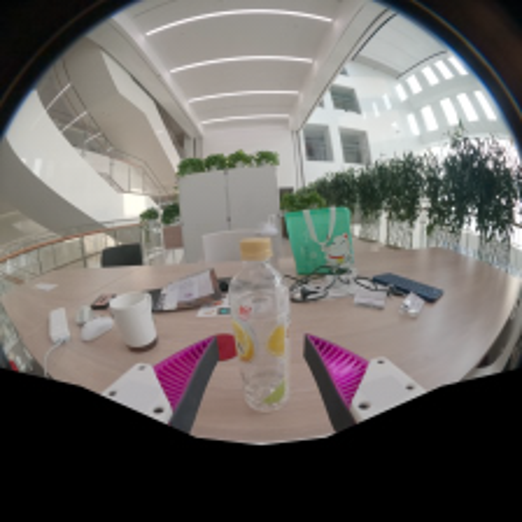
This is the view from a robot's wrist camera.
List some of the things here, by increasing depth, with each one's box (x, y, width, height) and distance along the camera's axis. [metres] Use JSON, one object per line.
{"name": "clear plastic bottle", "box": [228, 238, 61, 174], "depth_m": 0.187}
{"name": "white cup", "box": [110, 291, 46, 61], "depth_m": 0.317}
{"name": "red round object", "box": [217, 333, 18, 28], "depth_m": 0.378}
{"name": "clipboard with paper", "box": [149, 268, 72, 44], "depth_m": 0.622}
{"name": "green shopping bag", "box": [284, 207, 70, 68], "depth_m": 0.746}
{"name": "white chair", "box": [203, 228, 56, 35], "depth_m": 1.201}
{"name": "black chair", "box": [100, 242, 42, 26], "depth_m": 1.475}
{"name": "green potted plant", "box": [177, 158, 28, 19], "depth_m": 2.981}
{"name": "green potted plant", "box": [205, 154, 21, 16], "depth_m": 3.034}
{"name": "green potted plant", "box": [226, 149, 28, 19], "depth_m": 3.038}
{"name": "green potted plant", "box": [254, 151, 26, 14], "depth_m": 3.071}
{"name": "green potted plant", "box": [357, 161, 30, 79], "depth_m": 3.120}
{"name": "green potted plant", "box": [282, 189, 44, 23], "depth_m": 3.158}
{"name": "green potted plant", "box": [140, 207, 21, 35], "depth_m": 3.196}
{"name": "green potted plant", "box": [161, 203, 18, 23], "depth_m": 3.257}

